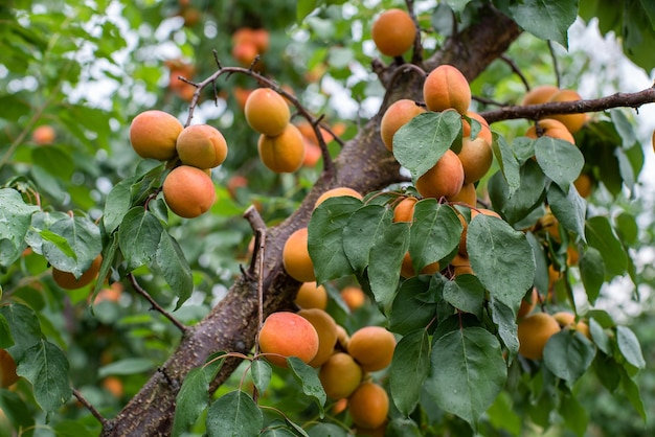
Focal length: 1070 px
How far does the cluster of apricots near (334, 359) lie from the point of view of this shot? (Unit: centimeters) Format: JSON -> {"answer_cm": 97.6}
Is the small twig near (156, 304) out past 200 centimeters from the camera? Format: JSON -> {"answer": false}
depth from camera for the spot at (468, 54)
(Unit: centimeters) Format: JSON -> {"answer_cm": 110.3}
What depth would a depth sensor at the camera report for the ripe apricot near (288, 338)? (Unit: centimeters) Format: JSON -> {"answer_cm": 83.2}
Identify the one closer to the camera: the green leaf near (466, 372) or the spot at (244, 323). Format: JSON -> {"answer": "green leaf near (466, 372)"}
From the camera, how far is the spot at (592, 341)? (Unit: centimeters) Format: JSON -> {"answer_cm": 98.5}
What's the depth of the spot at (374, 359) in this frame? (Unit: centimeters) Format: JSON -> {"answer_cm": 98.2}
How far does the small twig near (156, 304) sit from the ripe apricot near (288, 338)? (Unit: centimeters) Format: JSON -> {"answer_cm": 15.0}
